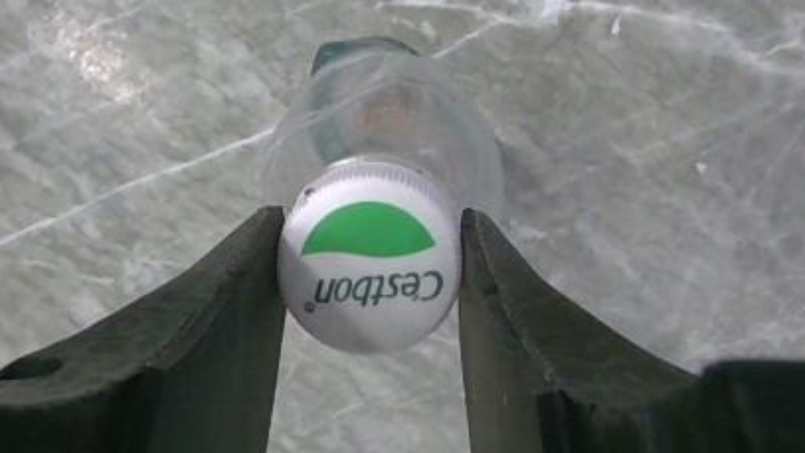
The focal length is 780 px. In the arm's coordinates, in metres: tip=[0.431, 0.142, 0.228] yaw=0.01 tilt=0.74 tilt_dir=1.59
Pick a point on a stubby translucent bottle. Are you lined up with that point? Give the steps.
Stubby translucent bottle: pixel (364, 264)
Going straight down, the gripper lands at: (370, 228)
Offset right in the image ≈ 0.000 m
Offset up in the image ≈ -0.002 m
Image right, in the arm's axes = (cos(yaw), sin(yaw)) = (cos(0.01), sin(0.01)) = (1.000, 0.010)
Image up, in the arm's axes = (-sin(yaw), cos(yaw)) = (-0.010, 1.000)
Move = offset right × image right + offset up × image up = 0.000 × (1.000, 0.010) + (-0.002) × (-0.010, 1.000) = (0.000, -0.002) m
Goal = tip + move = (0.431, 0.142) + (0.000, -0.002) = (0.431, 0.140) m
Distance to move = √(0.000² + (-0.002)²) = 0.002 m
Lined up (within 0.02 m)? 0.002 < 0.02, so yes
